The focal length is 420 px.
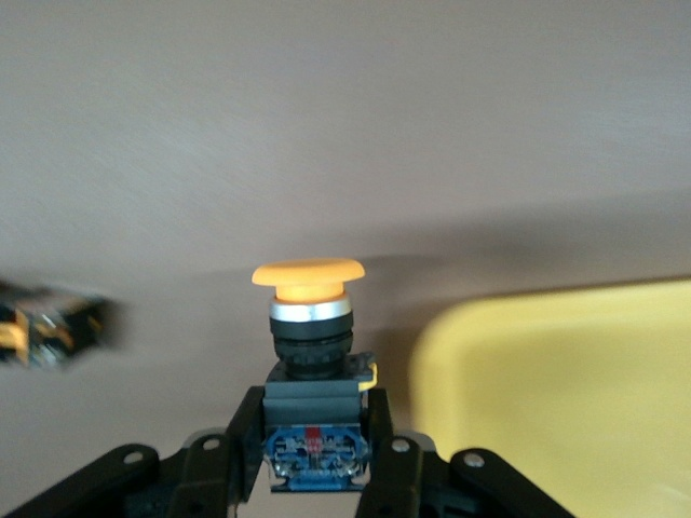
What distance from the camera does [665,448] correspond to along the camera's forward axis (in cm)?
22.7

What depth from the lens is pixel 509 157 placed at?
207 mm

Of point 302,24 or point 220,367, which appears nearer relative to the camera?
point 302,24

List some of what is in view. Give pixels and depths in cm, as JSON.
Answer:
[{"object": "yellow button", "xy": [311, 325], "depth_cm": 13.9}]

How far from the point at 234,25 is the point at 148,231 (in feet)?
0.369

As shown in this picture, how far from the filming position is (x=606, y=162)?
0.676ft

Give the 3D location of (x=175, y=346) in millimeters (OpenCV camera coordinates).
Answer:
(-94, 47, 226)

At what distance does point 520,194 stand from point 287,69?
132 millimetres

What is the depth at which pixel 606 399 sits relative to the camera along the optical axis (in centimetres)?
22.4

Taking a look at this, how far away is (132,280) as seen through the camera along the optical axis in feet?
0.727

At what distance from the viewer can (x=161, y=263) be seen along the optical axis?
0.220m

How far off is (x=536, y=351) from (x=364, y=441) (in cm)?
12.7

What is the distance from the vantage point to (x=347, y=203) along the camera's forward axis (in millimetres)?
213

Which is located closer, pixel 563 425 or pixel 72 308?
pixel 72 308

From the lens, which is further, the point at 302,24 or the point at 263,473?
the point at 263,473

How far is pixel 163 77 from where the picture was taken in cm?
20.7

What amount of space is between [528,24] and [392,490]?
21.1 centimetres

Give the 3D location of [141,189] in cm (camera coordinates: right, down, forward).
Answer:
(-10.7, -3.7, 21.5)
